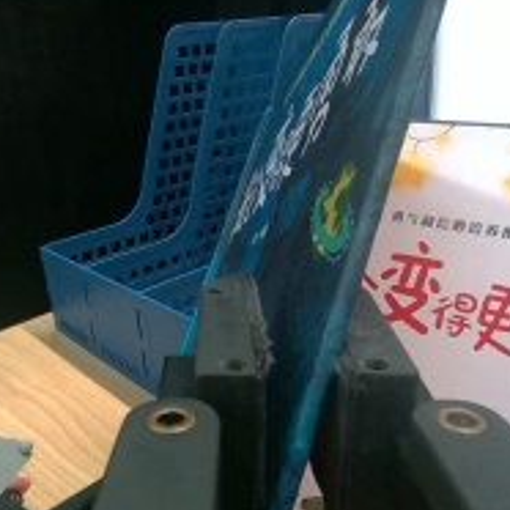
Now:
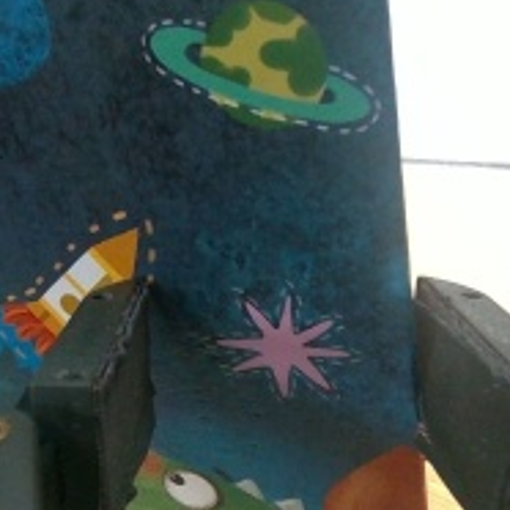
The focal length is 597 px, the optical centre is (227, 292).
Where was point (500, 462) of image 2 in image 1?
on the gripper
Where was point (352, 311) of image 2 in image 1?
moved
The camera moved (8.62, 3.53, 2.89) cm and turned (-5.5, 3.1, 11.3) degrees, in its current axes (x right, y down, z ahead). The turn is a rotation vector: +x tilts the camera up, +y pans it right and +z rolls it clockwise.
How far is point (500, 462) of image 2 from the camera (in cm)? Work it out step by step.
Same point in image 1: it moves with the camera, so can't triangulate
Depth by eye ≈ 7.5 cm
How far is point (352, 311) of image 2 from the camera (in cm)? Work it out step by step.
Same point in image 1: it moved, so can't triangulate
Depth by eye ≈ 9.1 cm
